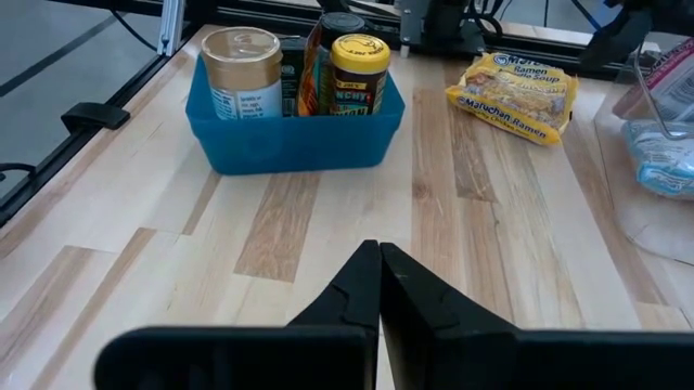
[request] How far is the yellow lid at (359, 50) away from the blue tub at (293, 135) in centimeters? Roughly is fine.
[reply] 9
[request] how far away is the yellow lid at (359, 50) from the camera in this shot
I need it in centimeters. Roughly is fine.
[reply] 28
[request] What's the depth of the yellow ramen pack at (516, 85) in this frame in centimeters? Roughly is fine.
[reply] 40
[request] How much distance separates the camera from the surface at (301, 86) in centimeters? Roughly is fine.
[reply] 29
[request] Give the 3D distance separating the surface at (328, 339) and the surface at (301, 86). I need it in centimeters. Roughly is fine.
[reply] 28
